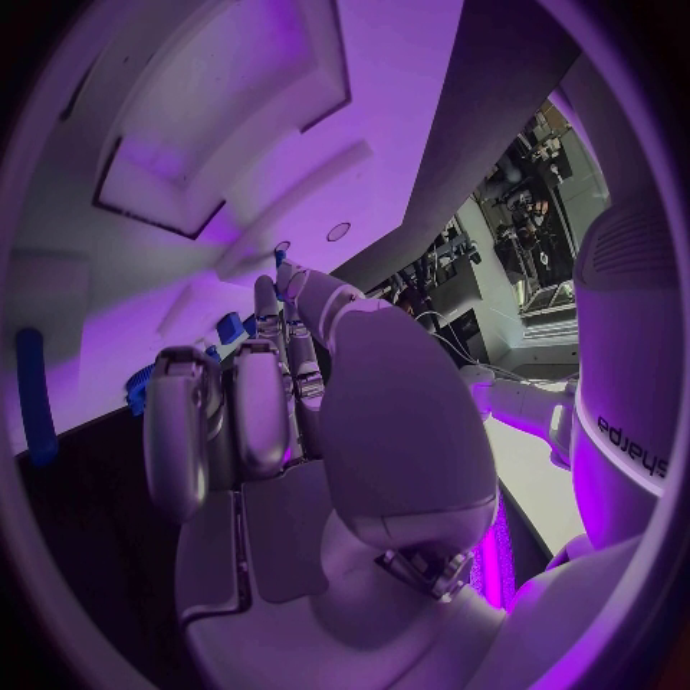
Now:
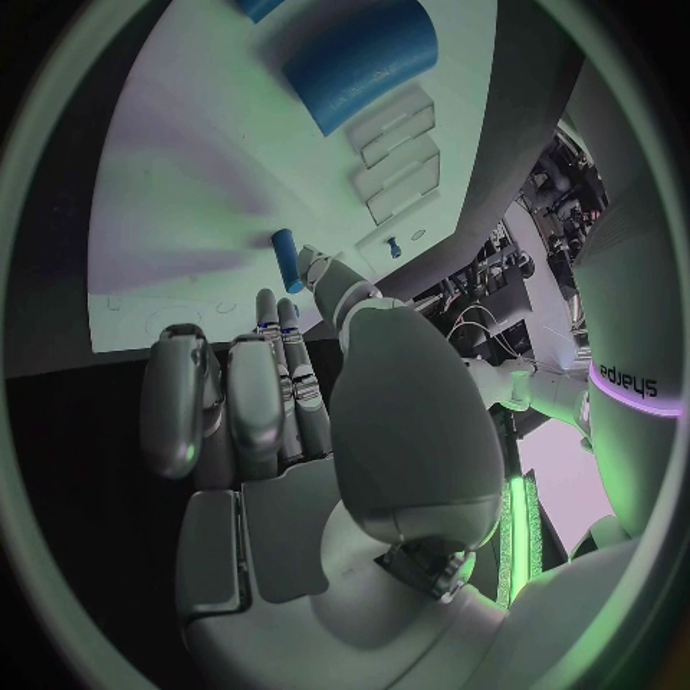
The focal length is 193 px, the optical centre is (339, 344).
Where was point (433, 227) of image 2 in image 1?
[366, 219]
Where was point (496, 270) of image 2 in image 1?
[445, 261]
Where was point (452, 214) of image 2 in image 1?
[397, 198]
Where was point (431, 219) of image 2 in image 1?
[361, 204]
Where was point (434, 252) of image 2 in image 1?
[374, 251]
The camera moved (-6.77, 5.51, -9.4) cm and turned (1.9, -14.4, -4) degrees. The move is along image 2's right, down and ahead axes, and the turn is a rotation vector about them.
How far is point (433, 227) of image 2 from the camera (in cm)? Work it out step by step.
In image 1: (366, 219)
Lens distortion: too large to triangulate
Depth by eye ≈ 24.6 cm
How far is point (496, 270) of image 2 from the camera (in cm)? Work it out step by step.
In image 1: (445, 261)
Lens distortion: too large to triangulate
Depth by eye ≈ 125.0 cm
